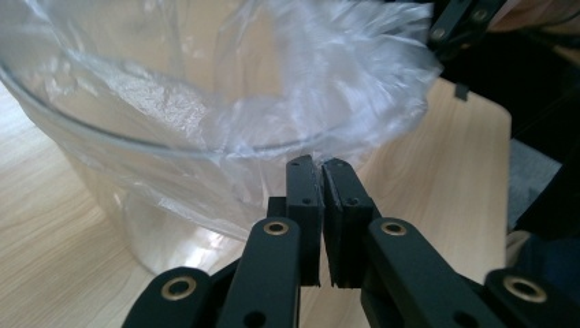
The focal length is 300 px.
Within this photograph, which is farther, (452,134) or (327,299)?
(452,134)

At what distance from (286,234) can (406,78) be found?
139 mm

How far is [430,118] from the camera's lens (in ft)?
1.345

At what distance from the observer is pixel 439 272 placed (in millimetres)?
55

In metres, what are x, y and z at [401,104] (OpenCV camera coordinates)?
(0.063, -0.034, 0.166)

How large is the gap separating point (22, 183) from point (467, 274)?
37.9 cm

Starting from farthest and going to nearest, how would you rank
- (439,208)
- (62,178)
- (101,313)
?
(439,208) > (62,178) > (101,313)

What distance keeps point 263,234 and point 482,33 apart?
0.175 m

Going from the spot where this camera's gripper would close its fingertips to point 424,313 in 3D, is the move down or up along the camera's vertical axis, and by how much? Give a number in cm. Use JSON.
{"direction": "down", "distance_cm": 1.6}

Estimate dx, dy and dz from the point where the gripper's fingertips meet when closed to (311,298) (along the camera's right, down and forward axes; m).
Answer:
(0.006, 0.094, 0.109)

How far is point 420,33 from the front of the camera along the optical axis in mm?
176

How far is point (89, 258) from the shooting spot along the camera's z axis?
208 mm

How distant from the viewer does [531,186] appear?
1348mm

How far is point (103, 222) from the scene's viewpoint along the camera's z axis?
8.92 inches

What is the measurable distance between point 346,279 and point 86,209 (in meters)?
0.229

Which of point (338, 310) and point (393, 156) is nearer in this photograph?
point (338, 310)

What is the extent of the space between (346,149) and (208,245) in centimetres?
14.4

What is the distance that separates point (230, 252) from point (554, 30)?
12.48 inches

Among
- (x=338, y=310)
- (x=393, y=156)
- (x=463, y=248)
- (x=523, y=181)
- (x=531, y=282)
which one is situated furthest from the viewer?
(x=523, y=181)

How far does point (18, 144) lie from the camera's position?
0.254 metres

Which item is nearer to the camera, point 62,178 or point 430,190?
point 62,178

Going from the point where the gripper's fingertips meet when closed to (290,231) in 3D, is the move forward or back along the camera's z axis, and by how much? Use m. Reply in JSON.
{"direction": "back", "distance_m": 0.043}

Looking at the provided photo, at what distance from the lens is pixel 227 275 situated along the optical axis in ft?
0.219

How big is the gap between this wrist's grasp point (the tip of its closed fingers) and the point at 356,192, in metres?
0.031

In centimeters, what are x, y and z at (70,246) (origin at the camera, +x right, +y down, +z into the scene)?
(-15.7, 5.9, 21.0)

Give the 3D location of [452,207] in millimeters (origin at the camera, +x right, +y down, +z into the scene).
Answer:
(170, 45, 311)

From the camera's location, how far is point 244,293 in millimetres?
52
